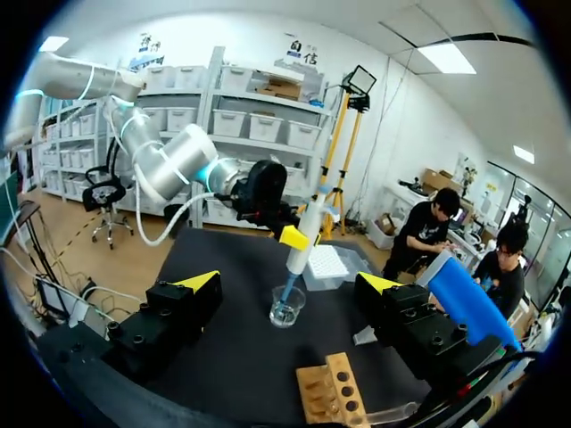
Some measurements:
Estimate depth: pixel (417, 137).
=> 7.7 ft
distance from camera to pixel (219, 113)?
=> 4.5 ft
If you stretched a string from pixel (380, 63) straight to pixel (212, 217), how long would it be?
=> 9.5 ft
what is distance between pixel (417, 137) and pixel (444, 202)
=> 6.5 ft
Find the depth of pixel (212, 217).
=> 5.9 ft
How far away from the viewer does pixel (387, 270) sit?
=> 4.3 ft
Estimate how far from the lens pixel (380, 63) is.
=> 5.8 ft
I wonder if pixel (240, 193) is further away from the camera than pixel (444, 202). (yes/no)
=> No
